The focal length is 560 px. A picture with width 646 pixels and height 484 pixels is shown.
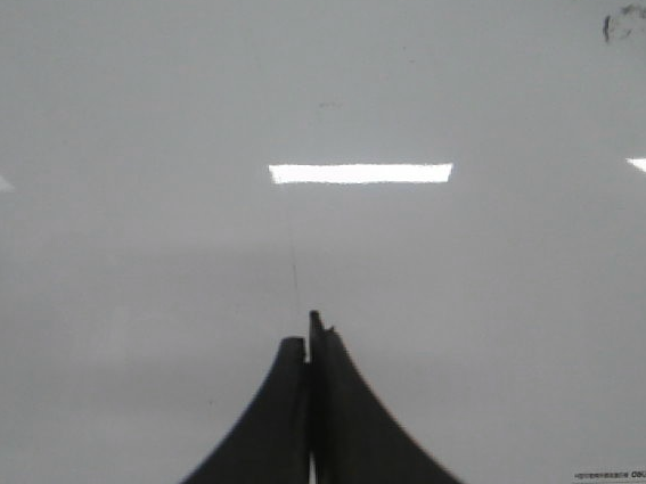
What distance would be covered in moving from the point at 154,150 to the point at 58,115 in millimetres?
57

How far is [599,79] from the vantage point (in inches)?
12.29

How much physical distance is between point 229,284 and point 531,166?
0.179m

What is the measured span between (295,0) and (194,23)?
58 mm

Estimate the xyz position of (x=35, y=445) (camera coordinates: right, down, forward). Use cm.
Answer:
(-16.6, 11.8, 32.6)

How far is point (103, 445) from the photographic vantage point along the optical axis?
326 mm

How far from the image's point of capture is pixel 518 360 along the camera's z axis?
322 millimetres

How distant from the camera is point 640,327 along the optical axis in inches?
12.48

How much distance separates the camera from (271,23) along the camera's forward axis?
12.13 inches

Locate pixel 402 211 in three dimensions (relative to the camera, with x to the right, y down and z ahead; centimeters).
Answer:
(4.4, -1.7, 31.1)

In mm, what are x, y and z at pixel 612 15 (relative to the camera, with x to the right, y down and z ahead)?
(158, -124, 312)

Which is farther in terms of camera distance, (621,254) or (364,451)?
(621,254)

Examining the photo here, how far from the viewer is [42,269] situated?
0.316 m

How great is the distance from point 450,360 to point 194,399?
14.7cm

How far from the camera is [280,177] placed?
31.0 cm

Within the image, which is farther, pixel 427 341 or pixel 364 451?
pixel 427 341

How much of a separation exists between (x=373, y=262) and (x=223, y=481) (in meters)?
0.249

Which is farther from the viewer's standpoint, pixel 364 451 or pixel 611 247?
pixel 611 247

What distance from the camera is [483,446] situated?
0.321 m

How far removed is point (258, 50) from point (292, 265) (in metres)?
0.121

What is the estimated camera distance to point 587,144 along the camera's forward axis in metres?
0.312
